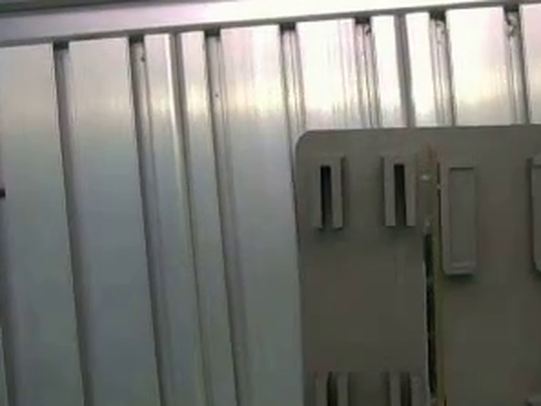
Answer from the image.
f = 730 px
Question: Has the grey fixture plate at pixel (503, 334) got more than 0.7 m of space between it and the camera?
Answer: No

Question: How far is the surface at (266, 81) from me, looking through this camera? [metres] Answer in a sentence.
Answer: The distance between the lens and the surface at (266, 81) is 0.384 m.

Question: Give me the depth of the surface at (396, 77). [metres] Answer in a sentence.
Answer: The estimated depth of the surface at (396, 77) from the camera is 0.374 m.

